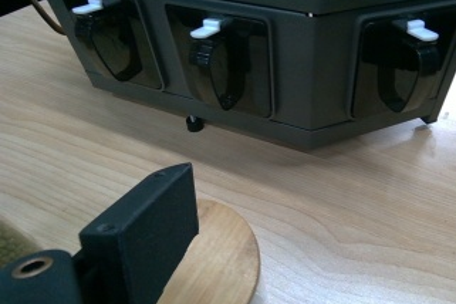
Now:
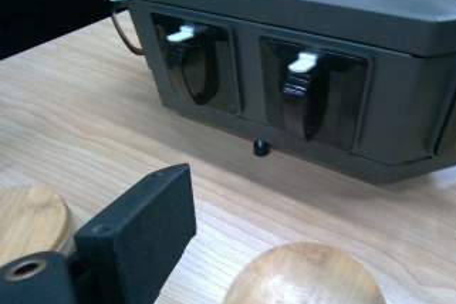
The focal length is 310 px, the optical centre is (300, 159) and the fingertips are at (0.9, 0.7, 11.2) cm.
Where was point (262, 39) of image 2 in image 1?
[167, 7]
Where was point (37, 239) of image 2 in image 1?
out of view
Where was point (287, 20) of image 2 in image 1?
out of view
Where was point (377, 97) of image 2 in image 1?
[284, 60]
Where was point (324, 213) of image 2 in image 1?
[253, 182]
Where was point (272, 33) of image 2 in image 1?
[175, 0]
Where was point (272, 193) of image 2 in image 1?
[203, 167]
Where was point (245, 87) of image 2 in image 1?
[164, 60]
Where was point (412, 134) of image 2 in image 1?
[326, 97]
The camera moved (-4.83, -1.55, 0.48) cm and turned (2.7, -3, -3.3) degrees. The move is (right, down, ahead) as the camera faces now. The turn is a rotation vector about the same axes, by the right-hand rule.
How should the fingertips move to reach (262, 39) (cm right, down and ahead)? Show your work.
Same point in image 1: (167, 7)
Lens distortion: small
Corrected for the turn = (167, 7) rotated by (-2.7, 3, 3.3) degrees = (197, 21)
Shift in x = 197 − 262 = -65 px
Pixels from centre = 197 − 300 = -103 px
Depth = (focal length × move right − pixels from centre × move ahead) / shift = (310 × (-4.83) − (-103) × 0.48) / (-65) = (-1497.3 − (-49.44)) / (-65) = -1447.86 / (-65) = 22.3 cm
Right of the camera = (x − centre x) × depth / focal length = (262 − 300) × 22.3 / 310 = -2.7 cm
Down from the camera = (y − centre y) × depth / focal length = (39 − 159) × 22.3 / 310 = -8.6 cm
From the fingertips = (right, down, depth) − fingertips = (-2.7, -8.6, 22.3) − (0.9, 0.7, 11.2) = (-3.6, -9.3, 11.1) cm
Between the fingers? no
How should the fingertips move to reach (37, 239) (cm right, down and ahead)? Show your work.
Same point in image 1: out of view, so can't triangulate
Estimated depth ≈ 14.8 cm
Right of the camera ≈ -12.7 cm
Down from the camera ≈ 3.9 cm
From the fingertips = (right, down, depth) − fingertips = (-12.7, 3.9, 14.8) − (0.9, 0.7, 11.2) = (-13.6, 3.2, 3.6) cm
Between the fingers? no
